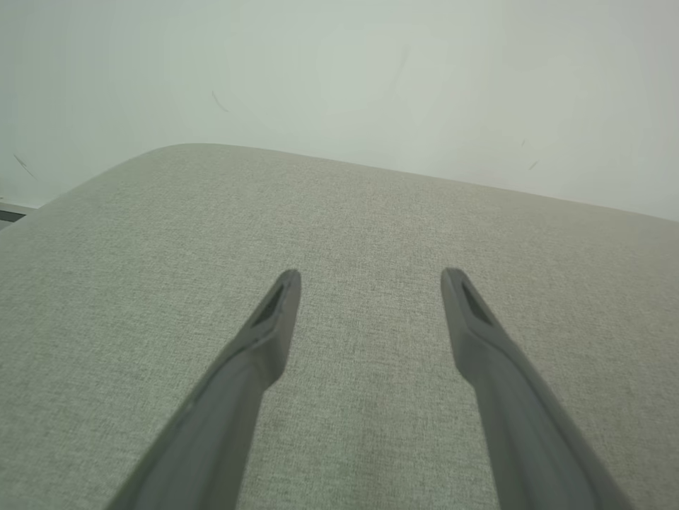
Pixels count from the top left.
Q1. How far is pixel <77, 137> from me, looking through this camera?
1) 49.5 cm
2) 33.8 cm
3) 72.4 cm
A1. 3)

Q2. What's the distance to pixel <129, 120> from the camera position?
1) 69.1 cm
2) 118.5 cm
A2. 1)

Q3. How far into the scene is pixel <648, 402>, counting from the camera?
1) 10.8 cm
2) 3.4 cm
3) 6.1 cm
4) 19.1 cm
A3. 4)

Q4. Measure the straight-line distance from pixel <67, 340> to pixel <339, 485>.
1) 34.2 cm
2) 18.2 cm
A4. 2)

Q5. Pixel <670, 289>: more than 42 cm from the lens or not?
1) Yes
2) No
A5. 2)

